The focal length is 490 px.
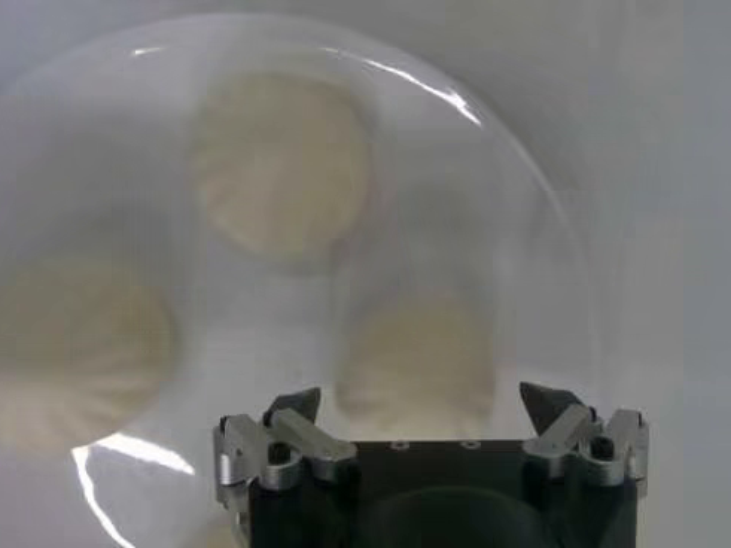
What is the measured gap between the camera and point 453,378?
24.8 cm

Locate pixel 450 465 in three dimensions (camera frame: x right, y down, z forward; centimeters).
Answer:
(2.7, 6.0, 15.0)

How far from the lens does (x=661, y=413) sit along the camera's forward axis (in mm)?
273

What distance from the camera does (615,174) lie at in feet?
0.878

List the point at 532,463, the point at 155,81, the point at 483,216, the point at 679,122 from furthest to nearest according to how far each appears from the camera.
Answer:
the point at 679,122
the point at 483,216
the point at 155,81
the point at 532,463

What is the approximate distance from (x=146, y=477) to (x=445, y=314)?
0.160m

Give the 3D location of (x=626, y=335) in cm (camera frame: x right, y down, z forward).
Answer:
(14.9, 3.5, 26.8)

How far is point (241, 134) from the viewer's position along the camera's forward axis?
0.231 metres

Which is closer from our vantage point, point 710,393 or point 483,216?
point 483,216

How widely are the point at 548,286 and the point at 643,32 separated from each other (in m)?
0.161

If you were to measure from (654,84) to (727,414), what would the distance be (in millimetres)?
203

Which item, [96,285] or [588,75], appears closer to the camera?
[96,285]

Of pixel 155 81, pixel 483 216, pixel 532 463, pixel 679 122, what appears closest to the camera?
pixel 532 463

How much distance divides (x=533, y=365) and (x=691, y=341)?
10.9 centimetres

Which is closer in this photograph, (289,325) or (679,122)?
(289,325)

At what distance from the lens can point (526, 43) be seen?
26.1 cm

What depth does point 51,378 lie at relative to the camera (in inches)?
8.63

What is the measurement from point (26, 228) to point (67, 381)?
6.8cm

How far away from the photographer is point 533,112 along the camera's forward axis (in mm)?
261

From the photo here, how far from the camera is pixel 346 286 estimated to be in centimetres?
24.2

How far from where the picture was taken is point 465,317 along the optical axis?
0.813 ft

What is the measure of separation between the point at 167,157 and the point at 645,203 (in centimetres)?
25.3

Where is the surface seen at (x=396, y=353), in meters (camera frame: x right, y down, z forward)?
(0.016, 0.040, 0.244)
